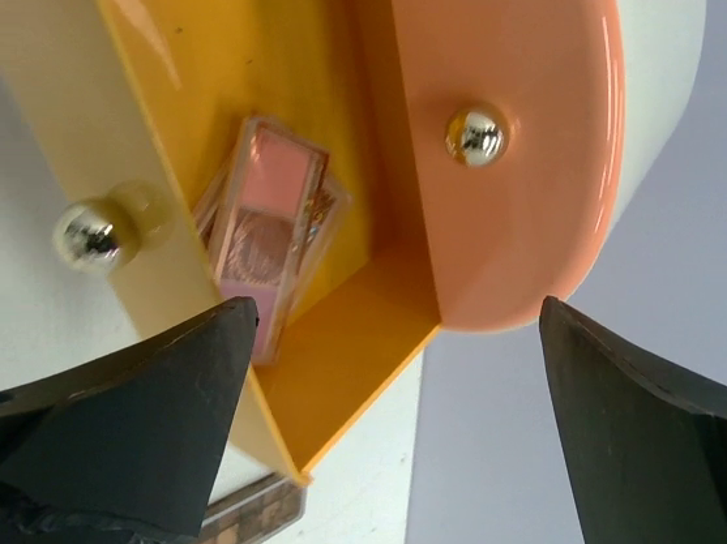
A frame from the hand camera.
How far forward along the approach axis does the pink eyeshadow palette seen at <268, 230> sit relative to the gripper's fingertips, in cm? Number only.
6.6
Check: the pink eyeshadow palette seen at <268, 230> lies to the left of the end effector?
Yes.
